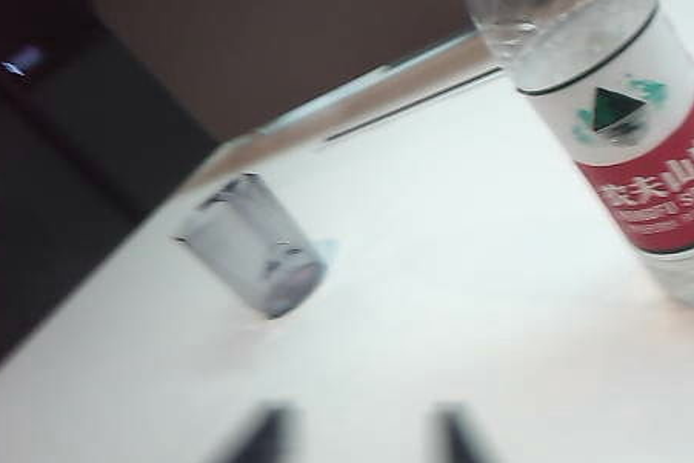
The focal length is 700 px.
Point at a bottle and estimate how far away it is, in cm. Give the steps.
Position in the image: (567, 13)
Edge pixels: (532, 102), (661, 10)
Apparent span = √((661 - 532)² + (102 - 10)²) = 158 px
Real span ≈ 5.8 cm
Distance = focal length × real span / apparent span = 700 × 5.8 / 158 = 25.7 cm
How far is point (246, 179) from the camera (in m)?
0.59
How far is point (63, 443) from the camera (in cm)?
67.3
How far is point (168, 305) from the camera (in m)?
0.82
